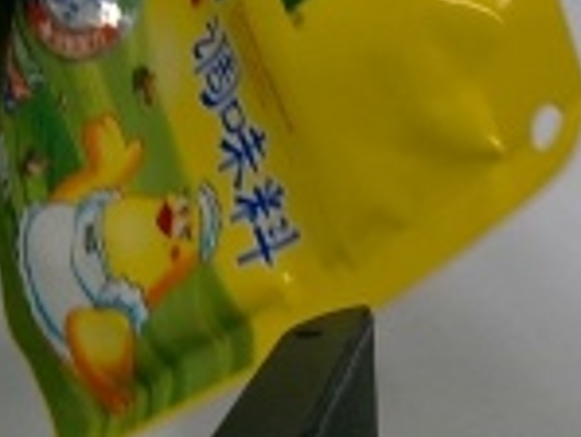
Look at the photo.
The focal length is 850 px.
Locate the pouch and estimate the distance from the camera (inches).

(x=263, y=91), 7.5 inches

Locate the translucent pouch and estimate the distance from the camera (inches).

I can't tell, because I don't see any translucent pouch.

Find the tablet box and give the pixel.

This photo doesn't show any tablet box.

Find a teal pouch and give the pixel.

I can't spot any teal pouch.

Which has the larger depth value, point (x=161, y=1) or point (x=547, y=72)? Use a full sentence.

Ranking point (x=161, y=1) and point (x=547, y=72) by depth, the farther comes out as point (x=161, y=1).

